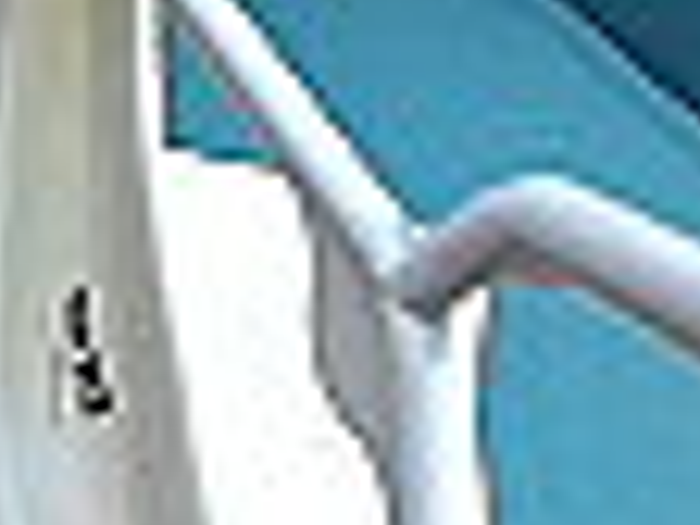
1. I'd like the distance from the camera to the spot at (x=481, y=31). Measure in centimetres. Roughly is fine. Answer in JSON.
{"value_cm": 80}
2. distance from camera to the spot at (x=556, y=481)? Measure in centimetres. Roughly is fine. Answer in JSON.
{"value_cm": 63}
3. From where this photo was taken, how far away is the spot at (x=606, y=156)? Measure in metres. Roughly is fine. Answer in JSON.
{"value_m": 0.80}
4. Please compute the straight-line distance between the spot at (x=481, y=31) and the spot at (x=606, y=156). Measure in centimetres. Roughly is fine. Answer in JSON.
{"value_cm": 12}
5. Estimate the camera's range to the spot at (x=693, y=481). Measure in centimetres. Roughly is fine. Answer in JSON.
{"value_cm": 69}
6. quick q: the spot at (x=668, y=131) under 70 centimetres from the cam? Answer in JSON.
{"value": false}
